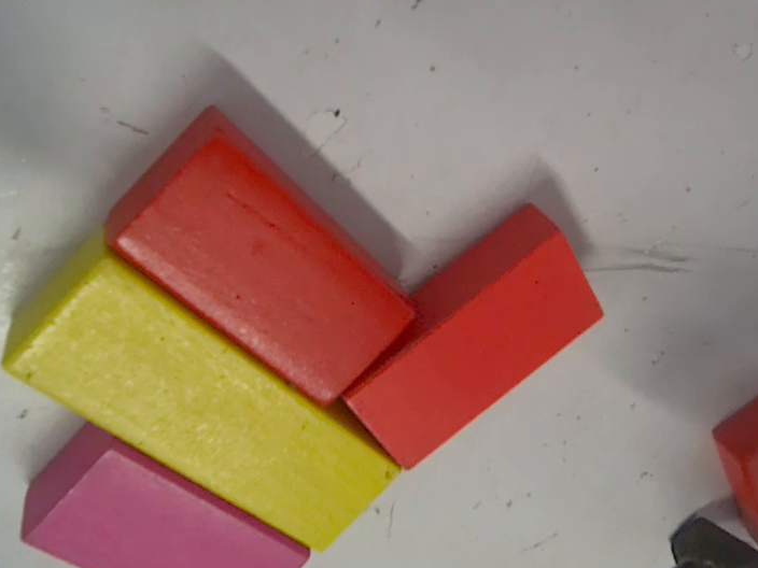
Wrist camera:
Verify: width of the red block at (215, 226) > 0.02 m? -> yes
Not the length, the width: how wide is the long yellow block at (123, 356)? I need it in m. -> about 0.029 m
Give an estimate of the overall length of the red block at (215, 226). I need it in m. -> about 0.062 m
The long yellow block at (123, 356) is how far from the camera? I need it in m. -> about 0.140 m
